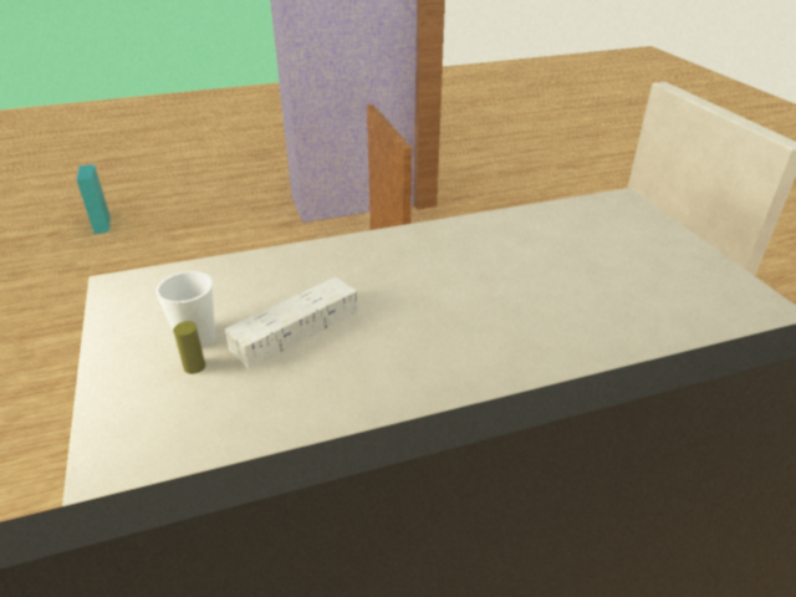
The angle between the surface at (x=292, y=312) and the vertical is 90°.
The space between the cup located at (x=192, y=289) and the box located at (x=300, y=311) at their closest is 1.3 in.
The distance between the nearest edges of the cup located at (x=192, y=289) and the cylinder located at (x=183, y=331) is 0.6 in.
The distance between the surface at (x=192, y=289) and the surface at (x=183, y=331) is 4.8 in.
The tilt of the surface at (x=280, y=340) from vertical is 0°.
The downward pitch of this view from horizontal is 36°.
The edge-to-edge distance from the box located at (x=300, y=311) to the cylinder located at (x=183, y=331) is 1.8 in.
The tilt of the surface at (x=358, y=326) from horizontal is 0°.
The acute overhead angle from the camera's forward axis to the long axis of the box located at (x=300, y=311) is 48°.
